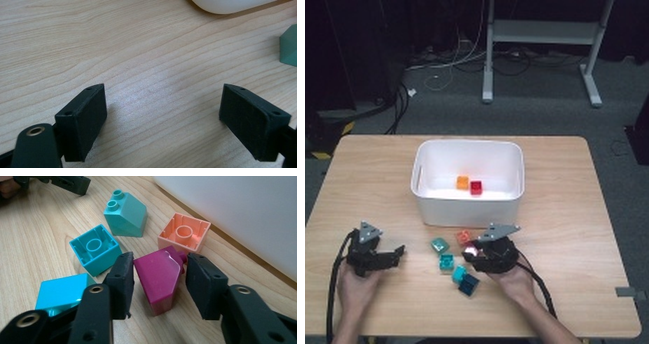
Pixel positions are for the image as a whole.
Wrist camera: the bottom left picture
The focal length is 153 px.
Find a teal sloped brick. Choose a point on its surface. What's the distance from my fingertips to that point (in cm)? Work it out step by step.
Where the fingertips would meet: pixel (160, 269), depth: about 11.2 cm
Teal sloped brick: pixel (126, 210), depth: about 13.7 cm
Forward = object depth - fingertip depth = 13.7 - 11.2 = 2.5 cm
Right of the fingertips: about -2.8 cm
Down from the fingertips: about -5.1 cm
Straight-line distance = sqrt(forward^2 + right^2 + down^2) = sqrt(2.5^2 + (-2.8)^2 + (-5.1)^2) = 6.3 cm
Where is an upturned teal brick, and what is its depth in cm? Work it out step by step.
Position in the image: (95, 251)
Edge pixels: (86, 232), (108, 267)
Size in the image = sqrt((108 - 86)^2 + (267 - 232)^2) = 41 px
True size: about 3.5 cm
Depth = focal length * true size / size in the image = 153 * 3.5 / 41 = 13.1 cm
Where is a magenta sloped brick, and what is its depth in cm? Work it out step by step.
Position in the image: (159, 277)
Edge pixels: (156, 251), (174, 295)
Size in the image = sqrt((174 - 156)^2 + (295 - 251)^2) = 48 px
True size: about 2.7 cm
Depth = focal length * true size / size in the image = 153 * 2.7 / 48 = 8.6 cm
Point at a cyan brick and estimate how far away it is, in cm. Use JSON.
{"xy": [63, 292], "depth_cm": 9.3}
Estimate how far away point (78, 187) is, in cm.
18.9
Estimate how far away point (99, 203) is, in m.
0.191
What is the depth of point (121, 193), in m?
0.139
